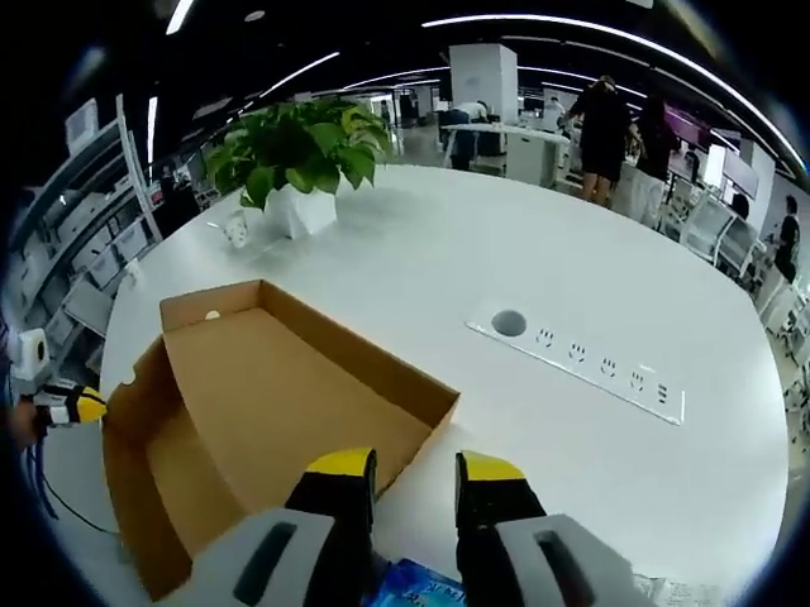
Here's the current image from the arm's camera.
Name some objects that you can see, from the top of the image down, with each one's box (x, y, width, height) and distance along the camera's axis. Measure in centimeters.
- green potted plant: [206, 99, 185, 139], 35.6 cm
- white power outlet panel: [466, 304, 220, 122], 31.4 cm

